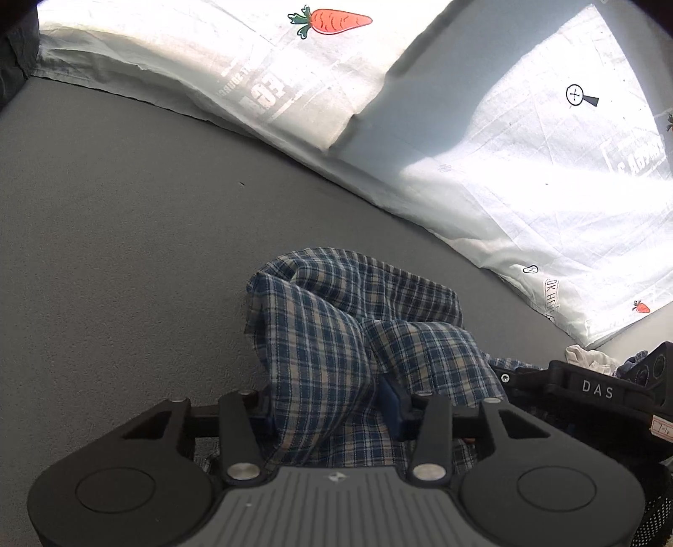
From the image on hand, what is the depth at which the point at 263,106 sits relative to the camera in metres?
0.268

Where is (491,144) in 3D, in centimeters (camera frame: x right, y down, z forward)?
(17.0, -17.6, 27.9)

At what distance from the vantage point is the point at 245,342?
0.170 m

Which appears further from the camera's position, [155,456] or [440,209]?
[440,209]

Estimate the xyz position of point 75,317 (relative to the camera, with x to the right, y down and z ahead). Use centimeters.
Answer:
(-13.1, 0.6, 11.9)

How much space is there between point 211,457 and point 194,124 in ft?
0.924

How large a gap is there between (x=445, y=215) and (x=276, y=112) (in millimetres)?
233

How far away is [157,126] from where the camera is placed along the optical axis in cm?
21.5

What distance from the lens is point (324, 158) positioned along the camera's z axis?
30.2cm

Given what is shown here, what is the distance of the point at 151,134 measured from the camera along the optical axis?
0.206 metres

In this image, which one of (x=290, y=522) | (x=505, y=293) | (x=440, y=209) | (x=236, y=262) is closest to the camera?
(x=290, y=522)

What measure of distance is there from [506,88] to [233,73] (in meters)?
0.272

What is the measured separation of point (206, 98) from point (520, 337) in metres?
0.476

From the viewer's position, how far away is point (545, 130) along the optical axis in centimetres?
24.9

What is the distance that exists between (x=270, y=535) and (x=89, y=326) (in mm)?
140

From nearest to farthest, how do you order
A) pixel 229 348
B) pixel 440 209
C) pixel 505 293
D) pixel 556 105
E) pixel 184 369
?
pixel 184 369 → pixel 229 348 → pixel 556 105 → pixel 440 209 → pixel 505 293

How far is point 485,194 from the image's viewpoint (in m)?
0.342

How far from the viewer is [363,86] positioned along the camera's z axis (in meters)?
0.244

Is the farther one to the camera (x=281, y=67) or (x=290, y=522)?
(x=281, y=67)

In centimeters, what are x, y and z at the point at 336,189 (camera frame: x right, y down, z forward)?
(0.2, -12.0, 30.7)

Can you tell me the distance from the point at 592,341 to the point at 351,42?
0.831 meters

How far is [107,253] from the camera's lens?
145 millimetres

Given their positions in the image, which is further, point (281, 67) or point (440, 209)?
point (440, 209)
